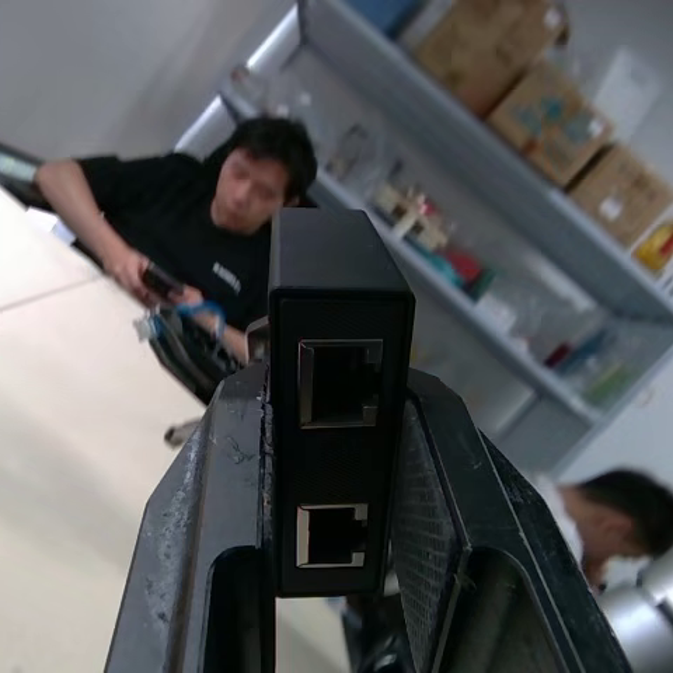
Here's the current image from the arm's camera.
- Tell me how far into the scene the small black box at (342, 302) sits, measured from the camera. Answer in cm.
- Close to 8 centimeters.
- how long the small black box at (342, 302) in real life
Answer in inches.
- I'd put the small black box at (342, 302) at 3 inches.
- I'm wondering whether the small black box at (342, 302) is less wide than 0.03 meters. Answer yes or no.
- Yes
